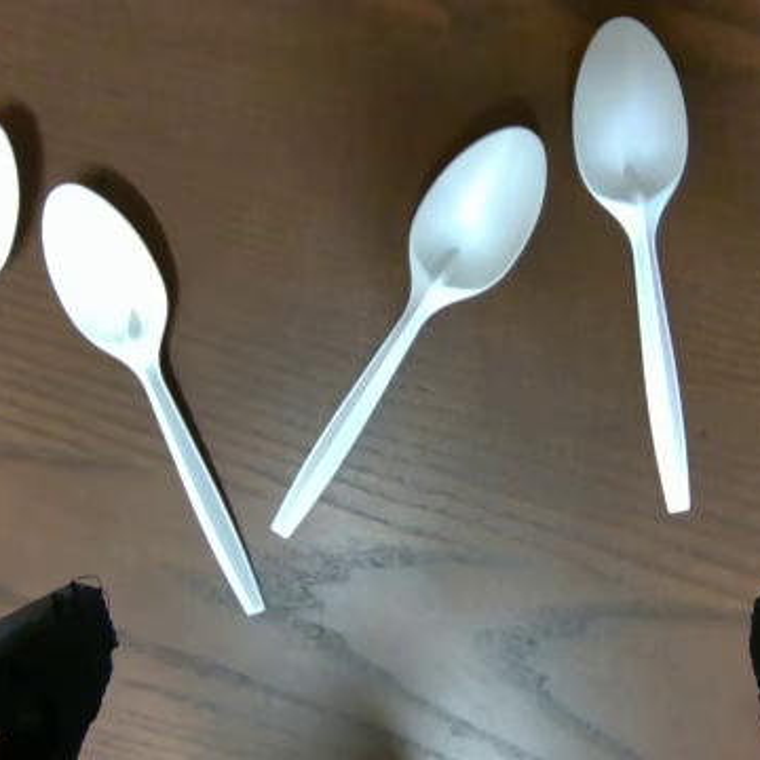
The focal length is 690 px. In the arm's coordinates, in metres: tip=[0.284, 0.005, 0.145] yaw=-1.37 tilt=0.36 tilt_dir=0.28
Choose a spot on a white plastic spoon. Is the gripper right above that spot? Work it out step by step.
White plastic spoon: at (476, 214)
Going straight down, the gripper lands at: (433, 433)
Gap right in the image ≈ 0.014 m
Gap up in the image ≈ 0.077 m
Image right, in the arm's axes = (cos(yaw), sin(yaw)) = (cos(-1.37), sin(-1.37)) = (0.199, -0.980)
Image up, in the arm's axes = (-sin(yaw), cos(yaw)) = (0.980, 0.199)
Move = gap right × image right + gap up × image up = 0.014 × (0.199, -0.980) + 0.077 × (0.980, 0.199) = (0.078, 0.002) m
New position = tip + move = (0.284, 0.005) + (0.078, 0.002) = (0.362, 0.007) m
Length of the move = √(0.078² + 0.002²) = 0.078 m
Lined up (within 0.02 m)? 0.078 ≥ 0.02, so no
